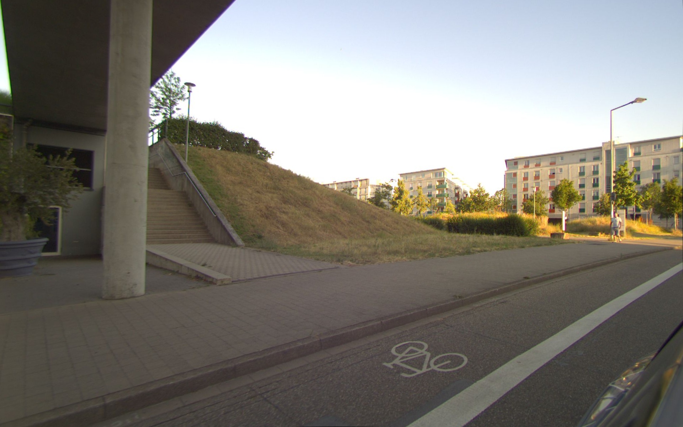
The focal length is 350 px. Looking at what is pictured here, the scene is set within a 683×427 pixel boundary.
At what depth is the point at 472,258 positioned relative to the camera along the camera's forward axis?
10.9 m

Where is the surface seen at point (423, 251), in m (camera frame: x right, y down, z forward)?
(3.04, 1.43, 12.36)

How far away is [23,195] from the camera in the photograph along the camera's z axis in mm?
7751

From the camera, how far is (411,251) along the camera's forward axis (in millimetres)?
12417

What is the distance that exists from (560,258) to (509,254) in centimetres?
148

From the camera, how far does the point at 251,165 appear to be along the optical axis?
886 inches

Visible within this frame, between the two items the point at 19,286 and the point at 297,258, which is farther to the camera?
the point at 297,258

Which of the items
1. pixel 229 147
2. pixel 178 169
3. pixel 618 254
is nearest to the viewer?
pixel 618 254

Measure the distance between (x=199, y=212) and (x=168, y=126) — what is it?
26.6ft

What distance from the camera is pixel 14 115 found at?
15.1 m

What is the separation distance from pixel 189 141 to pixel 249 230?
10.5 metres

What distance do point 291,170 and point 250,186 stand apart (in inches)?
249

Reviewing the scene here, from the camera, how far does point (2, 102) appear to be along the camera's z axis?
16859 mm

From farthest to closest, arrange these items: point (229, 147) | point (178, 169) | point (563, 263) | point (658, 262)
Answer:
point (229, 147), point (178, 169), point (658, 262), point (563, 263)

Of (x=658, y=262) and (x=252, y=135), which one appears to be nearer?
(x=658, y=262)

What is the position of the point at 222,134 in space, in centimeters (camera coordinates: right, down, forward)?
(-763, -481, 2361)

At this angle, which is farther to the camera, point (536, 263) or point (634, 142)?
point (634, 142)

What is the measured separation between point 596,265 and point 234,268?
34.5 feet

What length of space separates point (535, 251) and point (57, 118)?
2079 centimetres

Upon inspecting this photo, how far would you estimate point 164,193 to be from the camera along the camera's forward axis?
1675 cm

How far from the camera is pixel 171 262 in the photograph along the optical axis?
8.88 m

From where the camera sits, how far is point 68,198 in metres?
8.13

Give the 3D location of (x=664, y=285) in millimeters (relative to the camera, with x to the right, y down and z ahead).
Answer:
(7304, 1642, 7882)
